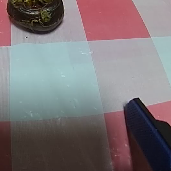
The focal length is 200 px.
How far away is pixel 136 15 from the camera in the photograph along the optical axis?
17.0cm

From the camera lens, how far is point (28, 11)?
0.13m

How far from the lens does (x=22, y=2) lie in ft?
0.42

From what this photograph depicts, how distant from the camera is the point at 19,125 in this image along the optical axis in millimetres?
113

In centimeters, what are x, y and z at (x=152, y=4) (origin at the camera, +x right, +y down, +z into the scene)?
(7.1, -7.7, 18.2)

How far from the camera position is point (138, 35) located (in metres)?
0.16

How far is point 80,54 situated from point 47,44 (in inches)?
0.99

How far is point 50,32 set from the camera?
0.15 metres

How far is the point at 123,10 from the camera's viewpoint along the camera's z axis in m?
0.17

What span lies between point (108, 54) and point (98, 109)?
0.04 metres

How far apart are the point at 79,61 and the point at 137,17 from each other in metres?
0.07

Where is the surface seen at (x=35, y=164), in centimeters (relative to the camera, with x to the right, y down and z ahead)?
(-2.6, 4.6, 10.5)

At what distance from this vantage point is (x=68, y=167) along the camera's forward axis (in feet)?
0.35

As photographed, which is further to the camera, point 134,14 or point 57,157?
point 134,14

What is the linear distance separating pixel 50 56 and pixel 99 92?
42 mm

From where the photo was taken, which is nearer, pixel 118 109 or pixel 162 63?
pixel 118 109

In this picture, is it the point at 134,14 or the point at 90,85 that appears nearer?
the point at 90,85
